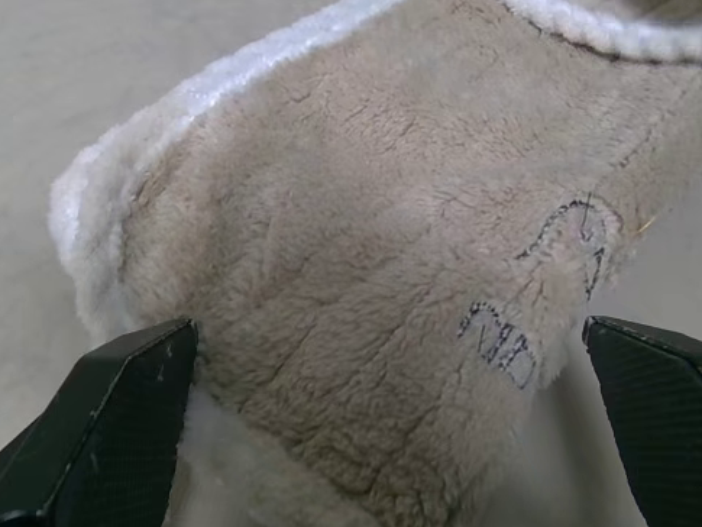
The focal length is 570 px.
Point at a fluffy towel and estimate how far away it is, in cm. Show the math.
Location: (387, 201)
Edges: (234, 55), (596, 289)
Apparent size = sqrt((596 - 234)**2 + (289 - 55)**2) = 431 px
Actual size ~ 9.5 cm
Distance = focal length * actual size / apparent size = 570 * 9.5 / 431 = 12.6 cm
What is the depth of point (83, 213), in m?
0.107
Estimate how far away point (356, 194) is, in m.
0.117
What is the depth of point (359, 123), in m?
0.129
